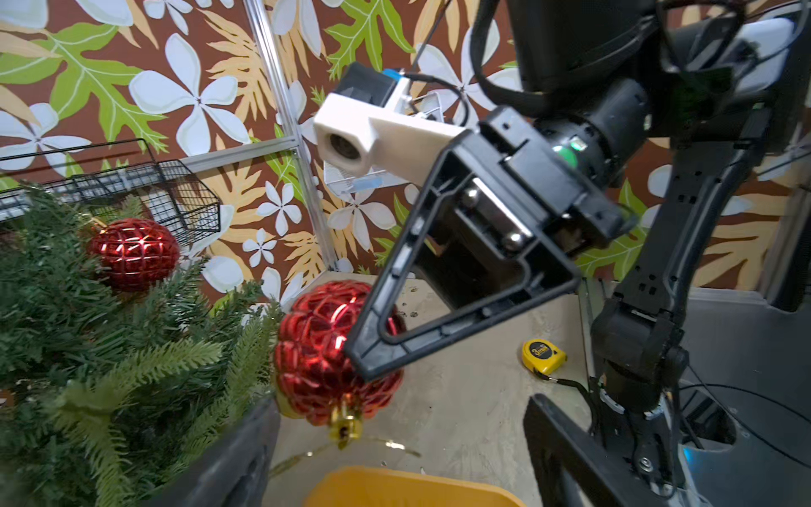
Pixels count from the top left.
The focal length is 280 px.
Based on this wrist cam shot, is the yellow tape measure at (542, 355) left of where the TCP is now? No
Is the gripper going to be short of the yellow tape measure at (542, 355) even after moving 60 centimetres in the direction it points? No
